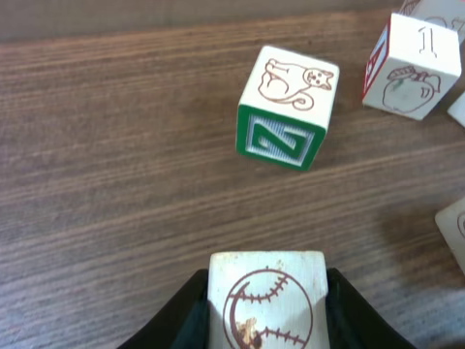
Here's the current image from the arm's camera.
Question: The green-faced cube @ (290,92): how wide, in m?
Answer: 0.029m.

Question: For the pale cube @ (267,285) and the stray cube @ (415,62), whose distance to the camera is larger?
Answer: The stray cube.

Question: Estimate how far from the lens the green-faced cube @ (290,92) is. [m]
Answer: 0.106m.

